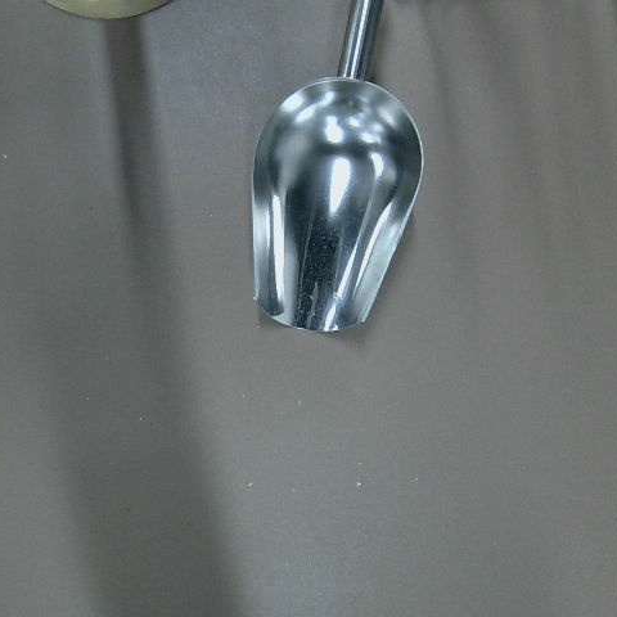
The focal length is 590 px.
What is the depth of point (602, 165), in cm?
37.0
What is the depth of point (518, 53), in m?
0.372
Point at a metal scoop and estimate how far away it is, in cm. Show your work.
Position in the image: (337, 167)
Endpoints: (331, 330), (342, 53)
Span in the image = √((342 - 331)² + (330 - 53)²) = 277 px
Physical span ≈ 16.1 cm
Depth = focal length × physical span / span in the image = 590 × 16.1 / 277 = 34.3 cm
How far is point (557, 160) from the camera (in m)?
0.370
